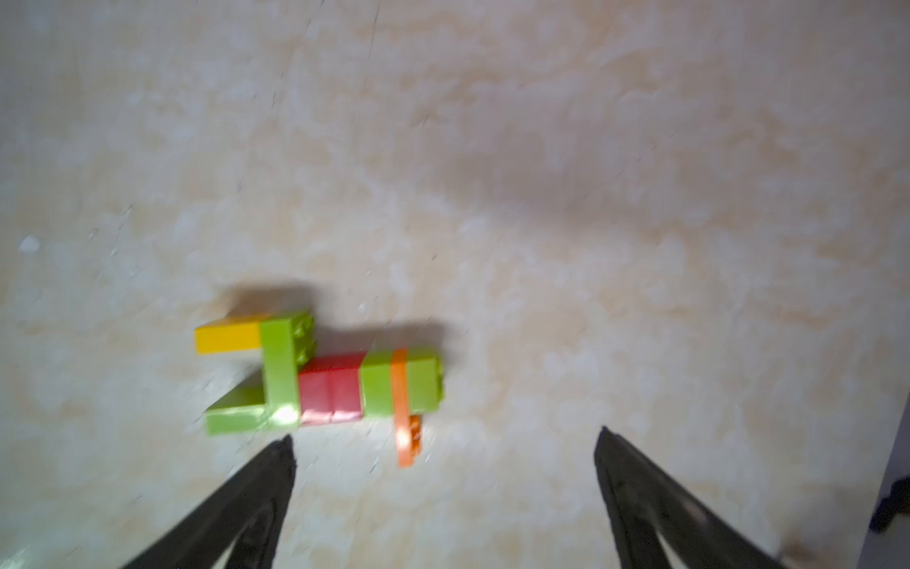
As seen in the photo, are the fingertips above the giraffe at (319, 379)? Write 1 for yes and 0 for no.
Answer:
0
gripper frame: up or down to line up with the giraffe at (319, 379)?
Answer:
down
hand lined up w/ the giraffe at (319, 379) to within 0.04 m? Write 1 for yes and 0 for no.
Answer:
0
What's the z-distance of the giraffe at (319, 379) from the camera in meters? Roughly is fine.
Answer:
0.20
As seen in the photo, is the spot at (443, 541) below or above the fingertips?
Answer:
below
